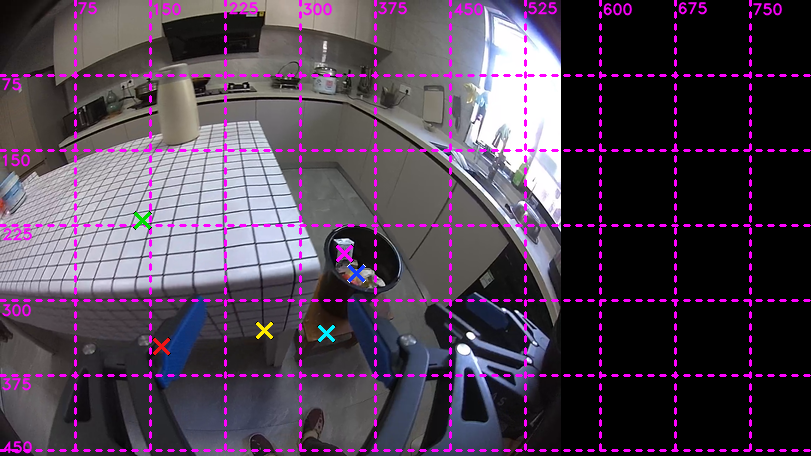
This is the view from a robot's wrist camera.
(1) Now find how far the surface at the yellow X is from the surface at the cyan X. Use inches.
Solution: About 11.9 in
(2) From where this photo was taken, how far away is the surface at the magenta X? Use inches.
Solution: About 23.3 in
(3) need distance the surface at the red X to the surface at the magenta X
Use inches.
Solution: About 22.7 in
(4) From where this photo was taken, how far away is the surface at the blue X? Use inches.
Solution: About 24.0 in
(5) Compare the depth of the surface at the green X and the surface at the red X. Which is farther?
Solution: The surface at the green X
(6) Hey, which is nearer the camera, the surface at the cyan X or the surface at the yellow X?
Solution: The surface at the yellow X
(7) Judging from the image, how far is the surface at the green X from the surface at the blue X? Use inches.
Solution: About 22.8 in
